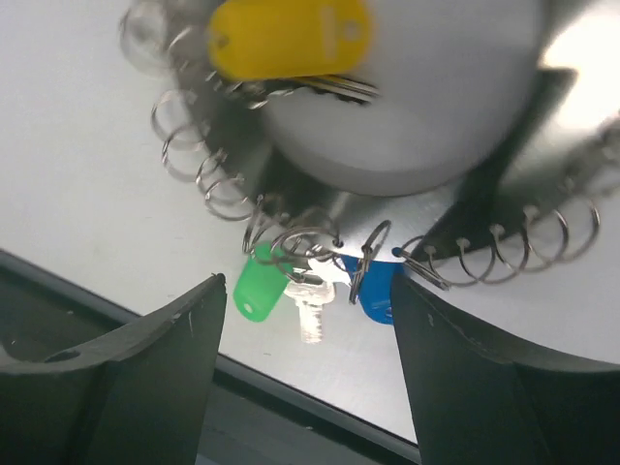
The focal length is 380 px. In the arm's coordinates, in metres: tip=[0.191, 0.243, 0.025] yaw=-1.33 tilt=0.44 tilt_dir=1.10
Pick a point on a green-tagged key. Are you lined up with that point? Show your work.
Green-tagged key: pixel (262, 285)
Where the gripper would land: (317, 264)
Error right in the image ≈ -0.025 m
Error up in the image ≈ -0.017 m
Image right, in the arm's axes = (cos(yaw), sin(yaw)) = (cos(-1.33), sin(-1.33)) = (0.238, -0.971)
Image up, in the arm's axes = (-sin(yaw), cos(yaw)) = (0.971, 0.238)
Move = error right × image right + error up × image up = -0.025 × (0.238, -0.971) + (-0.017) × (0.971, 0.238) = (-0.022, 0.020) m
Goal = tip + move = (0.191, 0.243) + (-0.022, 0.020) = (0.169, 0.263) m
Distance to move = √((-0.022)² + 0.020²) = 0.030 m
Lined up (within 0.02 m)? 0.030 ≥ 0.02, so no
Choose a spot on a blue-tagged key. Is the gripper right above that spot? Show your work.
Blue-tagged key: pixel (375, 293)
Where the gripper would land: (317, 264)
Error right in the image ≈ 0.026 m
Error up in the image ≈ -0.008 m
Image right, in the arm's axes = (cos(yaw), sin(yaw)) = (cos(-1.33), sin(-1.33)) = (0.238, -0.971)
Image up, in the arm's axes = (-sin(yaw), cos(yaw)) = (0.971, 0.238)
Move = error right × image right + error up × image up = 0.026 × (0.238, -0.971) + (-0.008) × (0.971, 0.238) = (-0.002, -0.027) m
Goal = tip + move = (0.191, 0.243) + (-0.002, -0.027) = (0.189, 0.216) m
Distance to move = √((-0.002)² + (-0.027)²) = 0.027 m
Lined up (within 0.02 m)? 0.027 ≥ 0.02, so no
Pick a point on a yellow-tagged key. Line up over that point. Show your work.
Yellow-tagged key: pixel (262, 39)
Where the gripper would land: (317, 264)
Error right in the image ≈ -0.015 m
Error up in the image ≈ 0.085 m
Image right, in the arm's axes = (cos(yaw), sin(yaw)) = (cos(-1.33), sin(-1.33)) = (0.238, -0.971)
Image up, in the arm's axes = (-sin(yaw), cos(yaw)) = (0.971, 0.238)
Move = error right × image right + error up × image up = -0.015 × (0.238, -0.971) + 0.085 × (0.971, 0.238) = (0.079, 0.035) m
Goal = tip + move = (0.191, 0.243) + (0.079, 0.035) = (0.270, 0.278) m
Distance to move = √(0.079² + 0.035²) = 0.086 m
Lined up before moving (within 0.02 m)? 0.086 ≥ 0.02, so no
